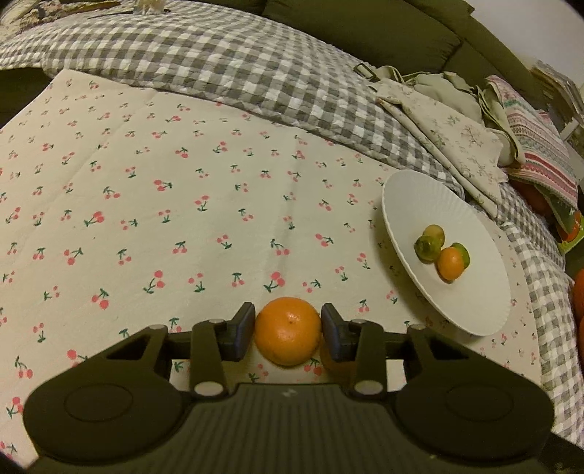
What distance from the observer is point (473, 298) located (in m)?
0.255

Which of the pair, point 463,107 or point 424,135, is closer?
point 424,135

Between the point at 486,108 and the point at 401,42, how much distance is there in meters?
0.314

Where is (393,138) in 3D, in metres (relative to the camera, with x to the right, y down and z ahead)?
(0.151, -0.155, 0.352)

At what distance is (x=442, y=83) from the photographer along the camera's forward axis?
0.546m

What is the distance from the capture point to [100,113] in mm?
235

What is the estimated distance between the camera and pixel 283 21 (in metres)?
0.590

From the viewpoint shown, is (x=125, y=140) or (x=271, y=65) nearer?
(x=125, y=140)

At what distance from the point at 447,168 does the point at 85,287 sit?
48.2 centimetres

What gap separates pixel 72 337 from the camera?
12.4 centimetres

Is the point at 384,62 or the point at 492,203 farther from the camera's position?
the point at 384,62

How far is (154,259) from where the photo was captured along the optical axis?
0.176m

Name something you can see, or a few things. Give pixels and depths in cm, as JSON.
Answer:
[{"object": "cherry-print cloth", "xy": [182, 204], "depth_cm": 21.0}, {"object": "orange tangerine", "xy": [288, 330], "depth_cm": 14.0}, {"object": "grey checked blanket", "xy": [218, 65], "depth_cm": 29.0}]

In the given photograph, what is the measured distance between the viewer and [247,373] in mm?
155

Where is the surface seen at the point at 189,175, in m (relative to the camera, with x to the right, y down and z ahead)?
(-0.090, -0.063, 0.229)

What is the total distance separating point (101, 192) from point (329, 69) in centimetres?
38.5

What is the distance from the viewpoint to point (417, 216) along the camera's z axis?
0.968 ft

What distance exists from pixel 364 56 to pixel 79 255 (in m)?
0.816
